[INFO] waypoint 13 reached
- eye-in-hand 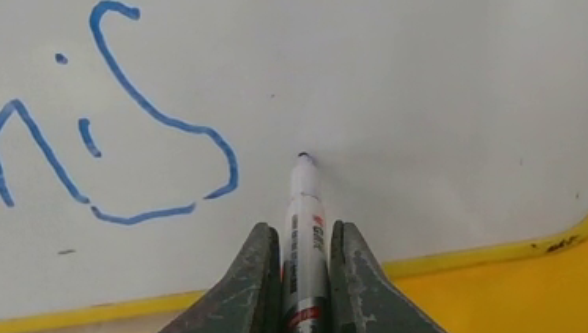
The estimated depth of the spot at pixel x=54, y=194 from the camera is 0.213 m.
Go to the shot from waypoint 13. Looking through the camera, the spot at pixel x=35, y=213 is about 0.217 m away.
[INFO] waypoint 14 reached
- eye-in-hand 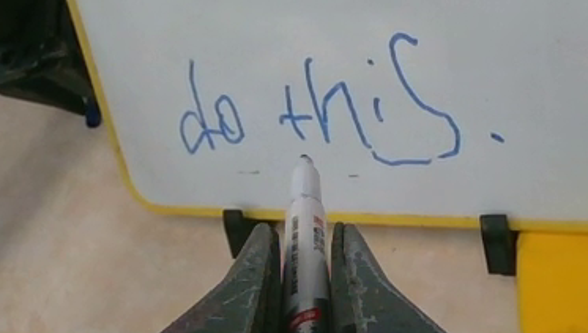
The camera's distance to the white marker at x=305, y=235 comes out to 0.126 m.
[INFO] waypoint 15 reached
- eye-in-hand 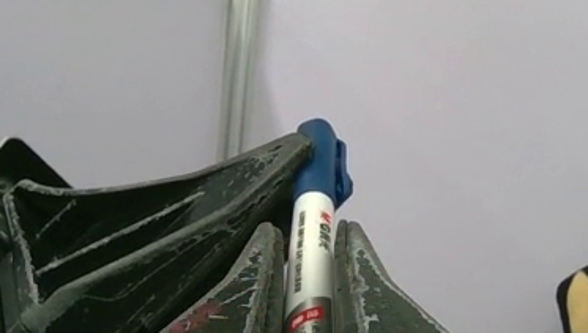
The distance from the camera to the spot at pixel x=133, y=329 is 0.169 m.
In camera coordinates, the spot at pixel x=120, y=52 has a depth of 0.836 m.
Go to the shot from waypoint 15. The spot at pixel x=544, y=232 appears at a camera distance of 0.766 m.
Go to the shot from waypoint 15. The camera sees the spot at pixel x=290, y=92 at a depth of 0.970 m.
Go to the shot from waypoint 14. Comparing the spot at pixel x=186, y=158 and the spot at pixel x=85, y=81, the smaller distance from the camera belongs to the spot at pixel x=186, y=158.
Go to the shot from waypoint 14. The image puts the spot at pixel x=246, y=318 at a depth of 0.089 m.
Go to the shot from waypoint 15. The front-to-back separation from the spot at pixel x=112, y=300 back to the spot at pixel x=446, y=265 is 0.656 m.
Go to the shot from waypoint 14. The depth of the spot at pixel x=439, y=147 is 0.335 m.
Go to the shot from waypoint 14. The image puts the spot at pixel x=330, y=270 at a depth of 0.109 m.
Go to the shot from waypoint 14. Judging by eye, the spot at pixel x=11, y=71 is 0.509 m from the camera.
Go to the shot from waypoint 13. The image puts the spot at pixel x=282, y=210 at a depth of 0.209 m.
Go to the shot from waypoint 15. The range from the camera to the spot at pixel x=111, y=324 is 0.167 m.
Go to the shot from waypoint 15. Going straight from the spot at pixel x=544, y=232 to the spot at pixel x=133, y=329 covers 0.681 m.
